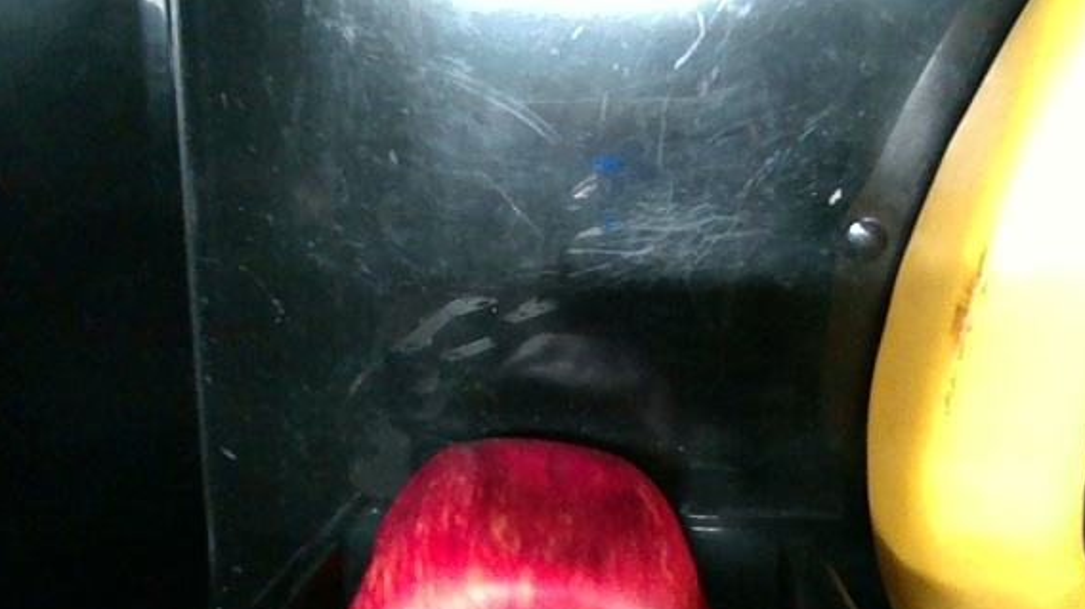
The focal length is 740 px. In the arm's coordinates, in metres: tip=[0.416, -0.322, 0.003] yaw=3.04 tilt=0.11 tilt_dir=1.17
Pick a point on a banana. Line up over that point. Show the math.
Banana: pixel (1028, 312)
Going straight down, the gripper lands at: (568, 540)
Gap right in the image ≈ 0.084 m
Gap up in the image ≈ 0.062 m
Image right, in the arm's axes = (cos(yaw), sin(yaw)) = (cos(3.04), sin(3.04)) = (-0.995, 0.101)
Image up, in the arm's axes = (-sin(yaw), cos(yaw)) = (-0.101, -0.995)
Move = gap right × image right + gap up × image up = 0.084 × (-0.995, 0.101) + 0.062 × (-0.101, -0.995) = (-0.090, -0.053) m
New position = tip + move = (0.416, -0.322) + (-0.090, -0.053) = (0.326, -0.375) m
Length of the move = √((-0.090)² + (-0.053)²) = 0.104 m
Already lined up (within 0.02 m)? 0.104 ≥ 0.02, so no
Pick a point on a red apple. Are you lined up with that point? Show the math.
Red apple: pixel (518, 558)
Going straight down, the gripper lands at: (568, 540)
Gap right in the image ≈ -0.002 m
Gap up in the image ≈ 0.028 m (measured parallel to the ground, though from here the point appears below the landing spot)
Image right, in the arm's axes = (cos(yaw), sin(yaw)) = (cos(3.04), sin(3.04)) = (-0.995, 0.101)
Image up, in the arm's axes = (-sin(yaw), cos(yaw)) = (-0.101, -0.995)
Move = gap right × image right + gap up × image up = -0.002 × (-0.995, 0.101) + 0.028 × (-0.101, -0.995) = (-0.001, -0.028) m
New position = tip + move = (0.416, -0.322) + (-0.001, -0.028) = (0.415, -0.350) m
Length of the move = √((-0.001)² + (-0.028)²) = 0.028 m
Lined up (within 0.02 m)? 0.028 ≥ 0.02, so no
